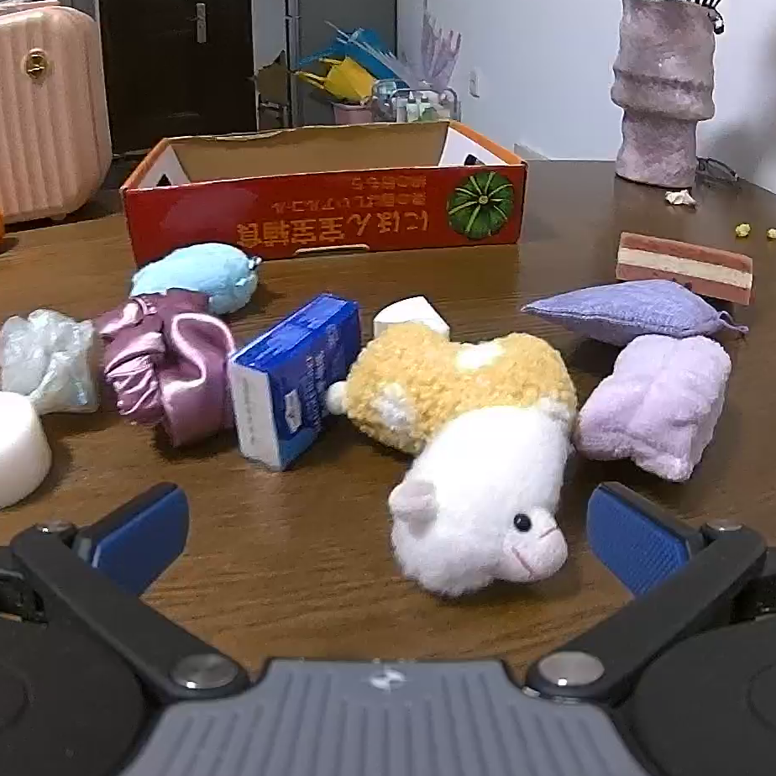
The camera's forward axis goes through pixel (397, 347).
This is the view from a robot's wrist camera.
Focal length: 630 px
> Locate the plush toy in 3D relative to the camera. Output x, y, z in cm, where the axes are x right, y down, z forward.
(3.1, 4.0, 22.1)
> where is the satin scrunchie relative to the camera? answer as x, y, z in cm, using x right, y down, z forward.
(-10.7, 1.3, 28.8)
